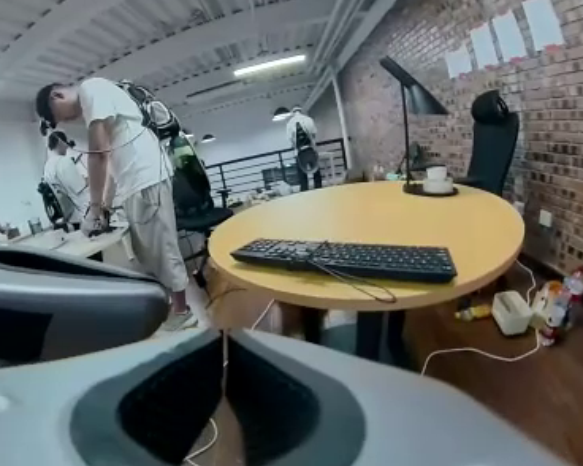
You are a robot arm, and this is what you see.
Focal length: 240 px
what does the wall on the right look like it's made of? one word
Brick
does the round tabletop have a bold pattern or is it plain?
The tabletop is a plain yellowish colour with no bold pattern.
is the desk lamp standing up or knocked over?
The desk lamp is standing upright.
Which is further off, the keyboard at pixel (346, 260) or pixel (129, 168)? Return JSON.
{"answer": "pixel (129, 168)"}
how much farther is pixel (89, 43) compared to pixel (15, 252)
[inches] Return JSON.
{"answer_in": 68.2}
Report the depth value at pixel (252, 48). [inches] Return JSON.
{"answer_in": 140.9}
